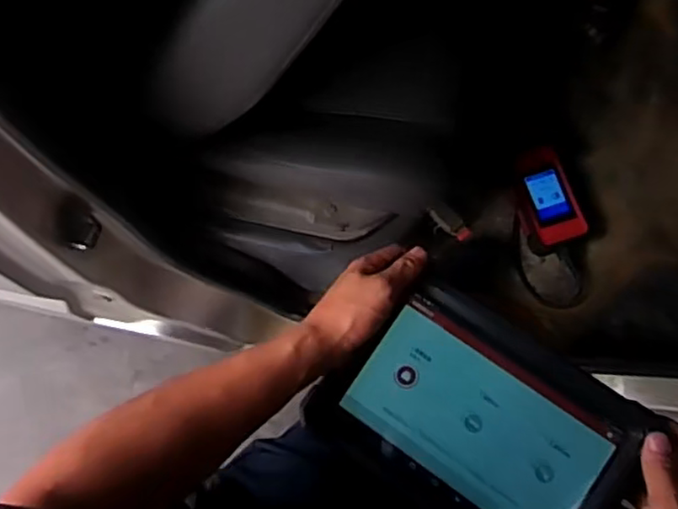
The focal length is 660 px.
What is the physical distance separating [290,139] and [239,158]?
0.08m

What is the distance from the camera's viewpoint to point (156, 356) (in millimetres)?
1690

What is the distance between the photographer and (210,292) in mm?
1024

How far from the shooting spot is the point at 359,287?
57.2 centimetres

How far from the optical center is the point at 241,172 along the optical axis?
95.8 centimetres

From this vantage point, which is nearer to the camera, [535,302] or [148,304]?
[148,304]

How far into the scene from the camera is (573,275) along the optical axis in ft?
3.94

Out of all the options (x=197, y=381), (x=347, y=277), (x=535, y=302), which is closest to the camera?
(x=197, y=381)

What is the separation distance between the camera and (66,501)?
0.44 m

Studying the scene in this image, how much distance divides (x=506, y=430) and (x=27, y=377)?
62.81 inches

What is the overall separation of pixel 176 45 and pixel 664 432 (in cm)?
56.8

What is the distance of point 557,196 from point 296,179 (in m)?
0.53

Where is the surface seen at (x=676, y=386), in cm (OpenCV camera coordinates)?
(54.1, 21.1, 106.9)

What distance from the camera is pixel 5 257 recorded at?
0.72 m

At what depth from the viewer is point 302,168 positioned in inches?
37.94

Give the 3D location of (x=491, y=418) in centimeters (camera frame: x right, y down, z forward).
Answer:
(13.6, 14.7, 59.4)

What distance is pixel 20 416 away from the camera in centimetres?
180.7

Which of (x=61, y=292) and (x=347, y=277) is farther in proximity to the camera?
(x=61, y=292)

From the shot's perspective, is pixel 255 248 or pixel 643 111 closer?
pixel 255 248

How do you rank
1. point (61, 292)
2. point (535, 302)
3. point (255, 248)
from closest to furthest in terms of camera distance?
point (61, 292), point (255, 248), point (535, 302)

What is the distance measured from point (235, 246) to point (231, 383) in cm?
51.9

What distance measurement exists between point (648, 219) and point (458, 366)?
0.81 m

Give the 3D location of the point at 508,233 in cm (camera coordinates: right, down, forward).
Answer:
(31.3, -4.0, 122.8)
